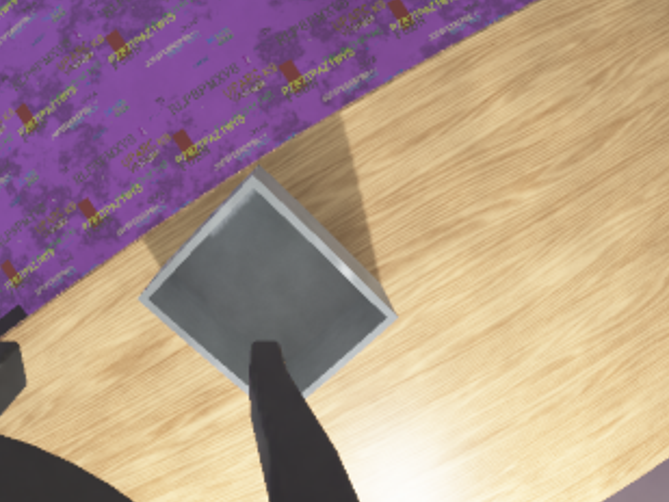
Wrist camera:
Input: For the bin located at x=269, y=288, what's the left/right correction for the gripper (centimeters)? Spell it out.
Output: right: four centimetres
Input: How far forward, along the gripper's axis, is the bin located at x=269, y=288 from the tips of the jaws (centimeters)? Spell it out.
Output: thirty-five centimetres
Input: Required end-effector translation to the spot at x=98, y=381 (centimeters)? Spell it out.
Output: left: fourteen centimetres, then down: twenty centimetres, then forward: thirty-six centimetres
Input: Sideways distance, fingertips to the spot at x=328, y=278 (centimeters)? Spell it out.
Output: right: ten centimetres
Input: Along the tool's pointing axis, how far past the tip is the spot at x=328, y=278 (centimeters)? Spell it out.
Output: thirty-four centimetres
